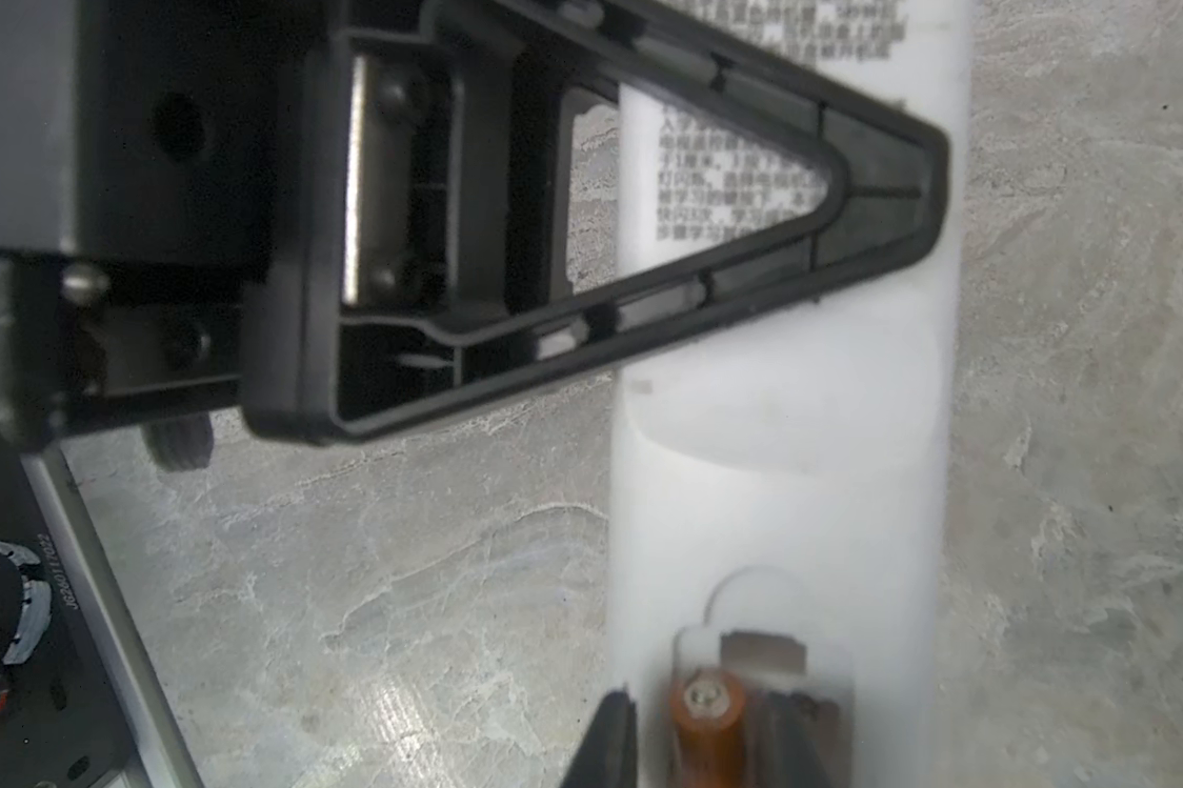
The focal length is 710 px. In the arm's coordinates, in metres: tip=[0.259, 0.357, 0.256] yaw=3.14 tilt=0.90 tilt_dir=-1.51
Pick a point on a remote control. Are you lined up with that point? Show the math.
Remote control: at (789, 462)
Where the gripper would land if lowered straight down: (687, 732)
Error right in the picture ≈ 0.015 m
Error up in the picture ≈ 0.031 m
Picture right, in the arm's axes = (cos(yaw), sin(yaw)) = (cos(3.14), sin(3.14)) = (-1.000, 0.002)
Picture up, in the arm's axes = (-sin(yaw), cos(yaw)) = (-0.002, -1.000)
Move = error right × picture right + error up × picture up = 0.015 × (-1.000, 0.002) + 0.031 × (-0.002, -1.000) = (-0.015, -0.031) m
Target = tip + move = (0.259, 0.357) + (-0.015, -0.031) = (0.244, 0.326) m
Distance to move = √((-0.015)² + (-0.031)²) = 0.034 m
Lined up (within 0.02 m)? 0.034 ≥ 0.02, so no
